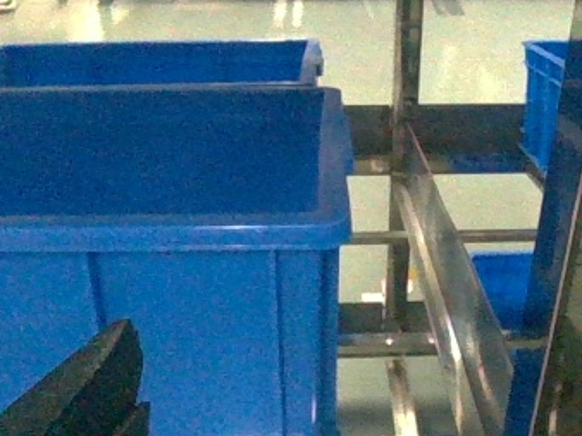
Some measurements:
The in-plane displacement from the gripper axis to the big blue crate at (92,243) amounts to 152 mm to the left and 147 mm down.
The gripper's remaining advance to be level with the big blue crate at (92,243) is 218 mm.
